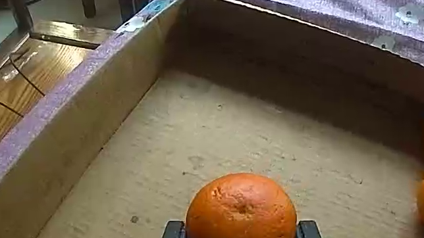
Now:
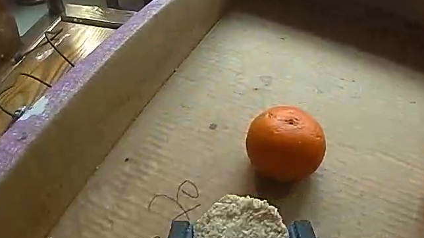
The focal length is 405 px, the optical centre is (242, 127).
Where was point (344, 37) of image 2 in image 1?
[290, 102]
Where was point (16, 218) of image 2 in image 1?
out of view
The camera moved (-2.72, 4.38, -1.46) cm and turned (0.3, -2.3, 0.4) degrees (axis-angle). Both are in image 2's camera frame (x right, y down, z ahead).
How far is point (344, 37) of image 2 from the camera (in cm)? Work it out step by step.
Same point in image 1: (290, 102)
Lens distortion: small
Corrected for the turn = (290, 102) rotated by (-0.3, 2.3, -0.4) degrees = (306, 104)
Disparity in y = 104 - 37 = 67 px
Pixels from centre = 104 - 127 = -23 px
Depth = (focal length × move down - pixels from centre × move ahead) / disparity = (405 × 4.38 - (-23) × (-1.46)) / 67 = (1773.9 - 33.58) / 67 = 1740.32 / 67 = 26.0 cm
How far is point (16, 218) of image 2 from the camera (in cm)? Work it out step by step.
Same point in image 1: out of view, so can't triangulate
Depth ≈ 13.5 cm
